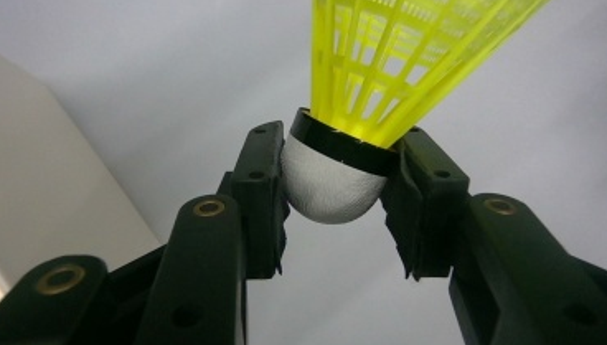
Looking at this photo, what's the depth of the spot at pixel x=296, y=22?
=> 25.0 centimeters
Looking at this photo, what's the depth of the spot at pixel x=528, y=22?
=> 27.0 centimeters
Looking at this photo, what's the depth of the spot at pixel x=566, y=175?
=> 26.2 centimeters
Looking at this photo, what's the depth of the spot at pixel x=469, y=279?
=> 7.7 centimeters
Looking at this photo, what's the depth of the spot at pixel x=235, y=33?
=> 24.5 centimeters
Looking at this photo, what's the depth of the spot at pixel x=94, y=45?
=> 23.4 centimeters
